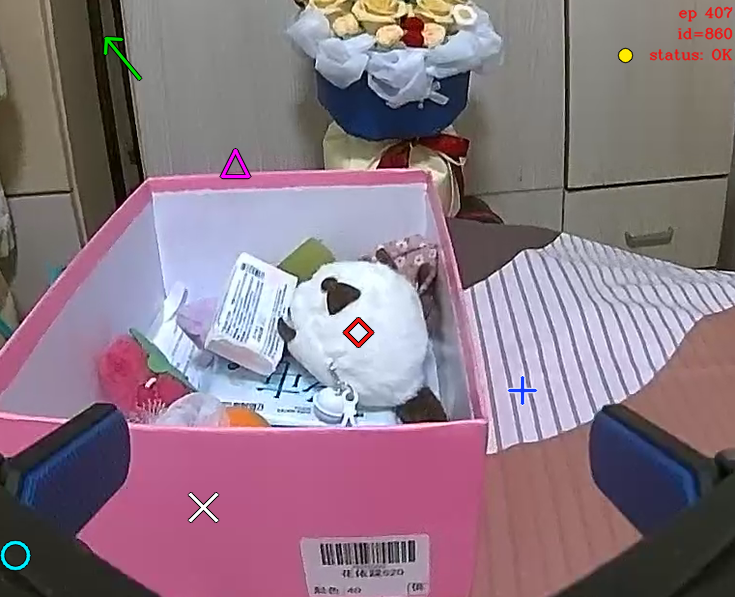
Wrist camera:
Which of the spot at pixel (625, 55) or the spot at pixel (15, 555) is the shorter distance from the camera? the spot at pixel (15, 555)
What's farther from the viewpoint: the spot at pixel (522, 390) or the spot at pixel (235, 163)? the spot at pixel (235, 163)
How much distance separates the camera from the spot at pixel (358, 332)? 38.1 centimeters
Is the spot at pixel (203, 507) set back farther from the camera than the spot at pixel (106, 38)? nope
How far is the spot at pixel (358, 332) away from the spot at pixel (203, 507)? 14.8 centimeters
